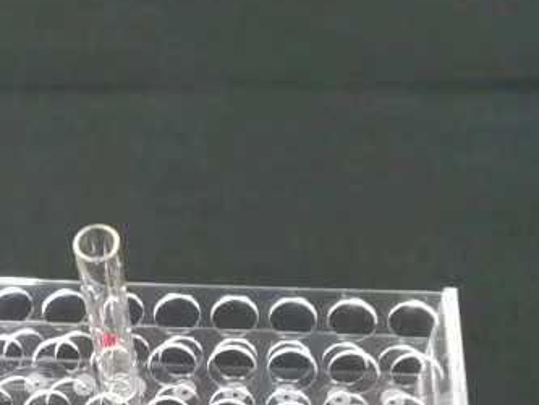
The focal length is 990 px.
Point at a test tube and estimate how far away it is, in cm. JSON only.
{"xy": [94, 245], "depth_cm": 34.5}
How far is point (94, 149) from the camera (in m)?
0.568
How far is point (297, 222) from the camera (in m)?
0.525
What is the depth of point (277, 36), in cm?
61.0
